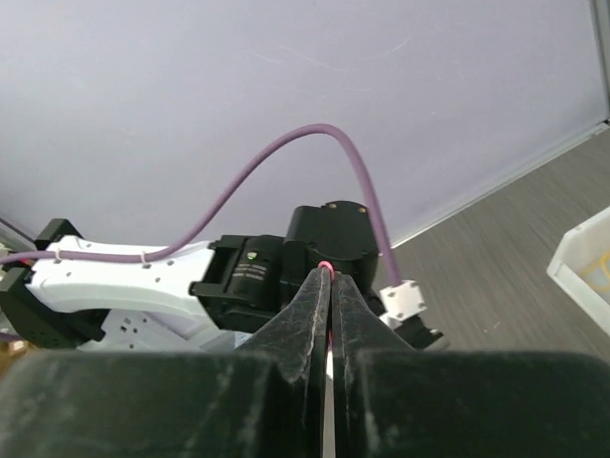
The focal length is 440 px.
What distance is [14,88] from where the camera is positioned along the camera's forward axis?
65.5 centimetres

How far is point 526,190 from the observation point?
71.5 centimetres

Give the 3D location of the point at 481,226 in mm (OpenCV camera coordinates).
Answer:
(303, -4, 722)

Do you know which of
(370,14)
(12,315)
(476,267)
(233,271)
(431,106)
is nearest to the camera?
(233,271)

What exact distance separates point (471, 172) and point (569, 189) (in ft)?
0.627

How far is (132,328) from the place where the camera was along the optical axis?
0.520m

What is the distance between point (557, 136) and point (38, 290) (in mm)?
845

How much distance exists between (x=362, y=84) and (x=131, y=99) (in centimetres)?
35.7

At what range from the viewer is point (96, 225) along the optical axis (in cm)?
81.3

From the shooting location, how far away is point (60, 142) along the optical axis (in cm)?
71.1

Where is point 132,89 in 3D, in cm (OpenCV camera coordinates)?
(-25.6, -20.8, 67.0)

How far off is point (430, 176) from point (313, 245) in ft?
1.894

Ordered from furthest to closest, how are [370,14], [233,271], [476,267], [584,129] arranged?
1. [584,129]
2. [476,267]
3. [370,14]
4. [233,271]

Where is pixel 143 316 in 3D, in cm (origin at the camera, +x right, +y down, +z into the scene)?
(-19.0, 10.4, 53.1)

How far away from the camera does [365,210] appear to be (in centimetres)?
32.2

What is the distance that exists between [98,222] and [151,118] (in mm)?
236

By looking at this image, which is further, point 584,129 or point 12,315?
point 584,129

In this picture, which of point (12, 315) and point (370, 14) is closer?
point (12, 315)

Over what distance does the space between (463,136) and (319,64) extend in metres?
0.294

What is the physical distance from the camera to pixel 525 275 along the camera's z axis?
615 millimetres

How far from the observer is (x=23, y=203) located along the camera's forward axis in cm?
77.3

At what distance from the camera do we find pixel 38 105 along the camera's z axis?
2.206 ft
